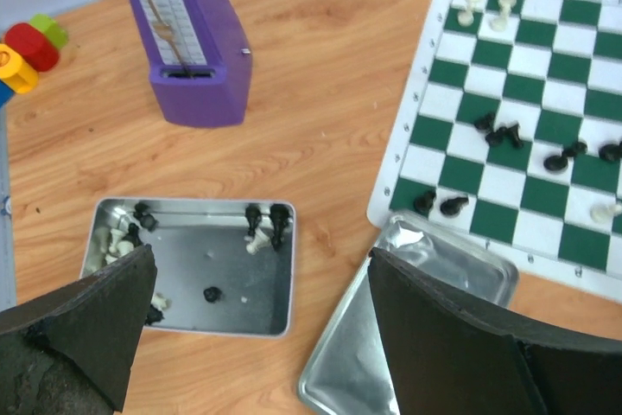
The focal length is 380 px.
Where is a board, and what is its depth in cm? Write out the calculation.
Pixel: (536, 73)
Edge pixels: (386, 151), (597, 151)
Size in the image = 597 - 386 = 211 px
Actual size ≈ 19.3 cm
Depth = focal length * actual size / size in the image = 380 * 19.3 / 211 = 34.8 cm
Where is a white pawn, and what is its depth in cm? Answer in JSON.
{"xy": [602, 212], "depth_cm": 33.0}
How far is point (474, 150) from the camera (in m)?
0.366
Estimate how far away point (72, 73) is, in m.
0.474
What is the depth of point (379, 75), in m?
0.409
